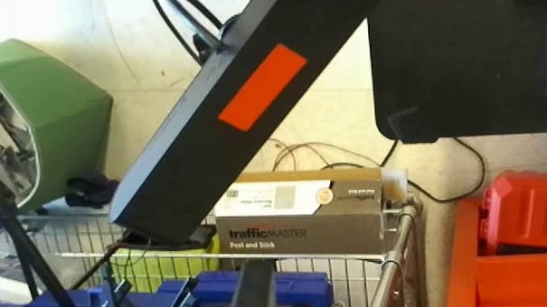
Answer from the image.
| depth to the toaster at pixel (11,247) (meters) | toaster not visible |
| pixel (270,256) range from camera (meters) | 1.22 |
| depth at the black camera-like bar at pixel (268,69) (meters) | 0.28 |
